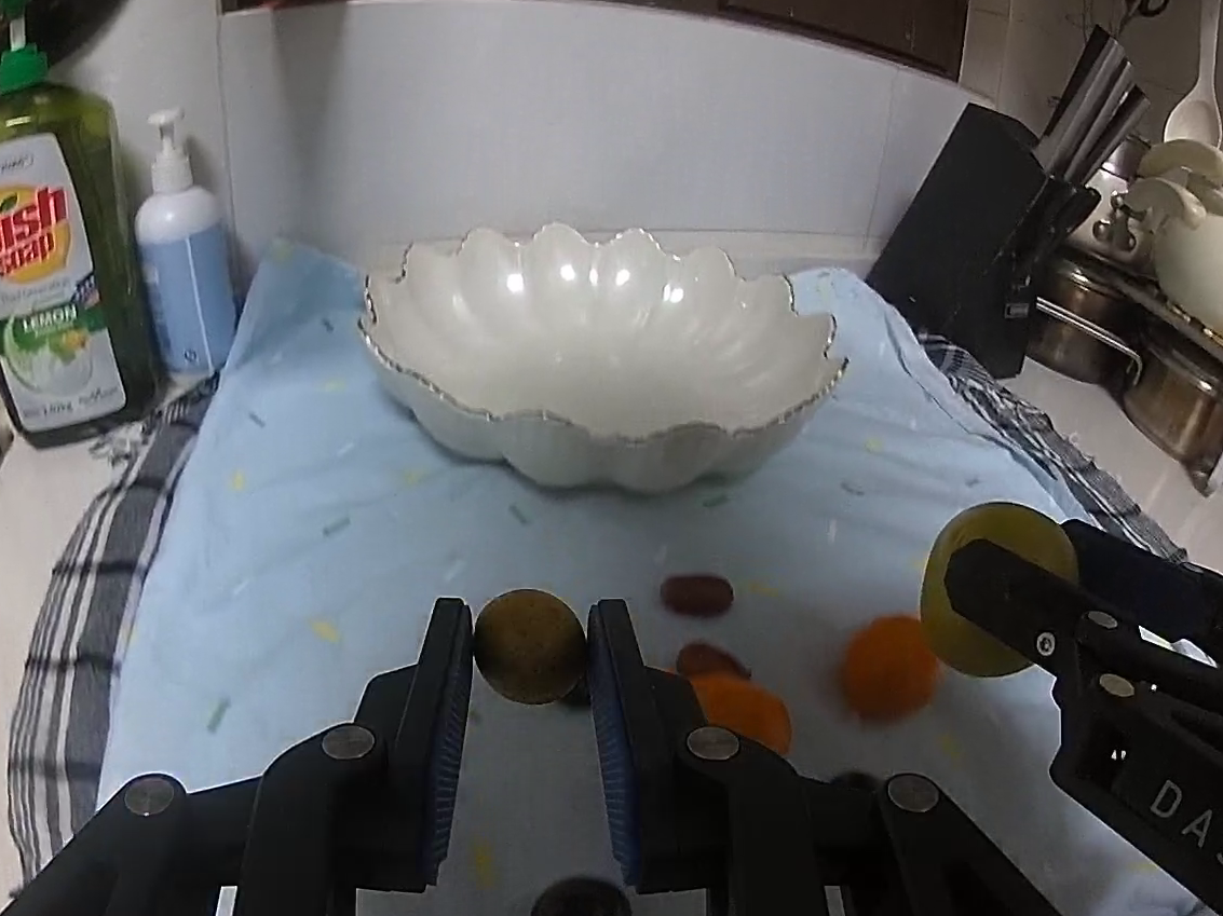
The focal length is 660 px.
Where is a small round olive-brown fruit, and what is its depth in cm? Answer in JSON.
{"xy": [529, 647], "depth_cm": 11.9}
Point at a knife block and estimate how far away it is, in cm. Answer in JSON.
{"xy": [986, 246], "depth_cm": 44.4}
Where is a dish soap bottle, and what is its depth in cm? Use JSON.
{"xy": [46, 278], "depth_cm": 30.0}
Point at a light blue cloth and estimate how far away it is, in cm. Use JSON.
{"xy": [322, 494], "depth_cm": 32.9}
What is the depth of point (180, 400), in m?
0.390
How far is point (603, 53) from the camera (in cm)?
43.5
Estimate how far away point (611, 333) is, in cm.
47.7
